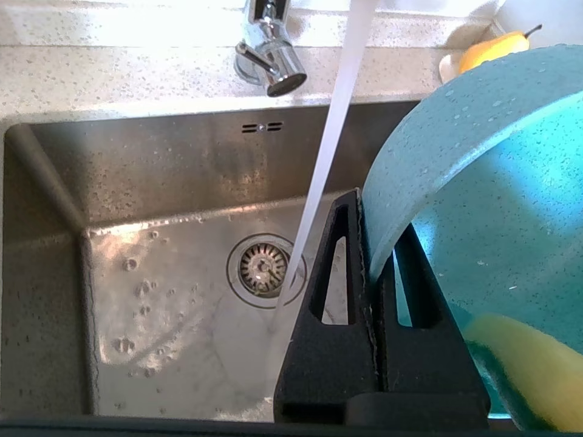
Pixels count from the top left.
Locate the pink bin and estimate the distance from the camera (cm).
I don't see the pink bin anywhere in the frame.
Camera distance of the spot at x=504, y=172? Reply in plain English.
From where the picture was taken, the spot at x=504, y=172 is about 15.2cm away.
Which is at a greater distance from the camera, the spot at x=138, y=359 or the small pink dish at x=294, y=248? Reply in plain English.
I don't see a small pink dish.
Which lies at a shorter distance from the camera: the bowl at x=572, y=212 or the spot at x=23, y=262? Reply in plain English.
Comparing how far the bowl at x=572, y=212 and the spot at x=23, y=262 are from the camera, the nearer is the bowl at x=572, y=212.
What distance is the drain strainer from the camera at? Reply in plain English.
The photo places the drain strainer at a depth of 58.7cm.
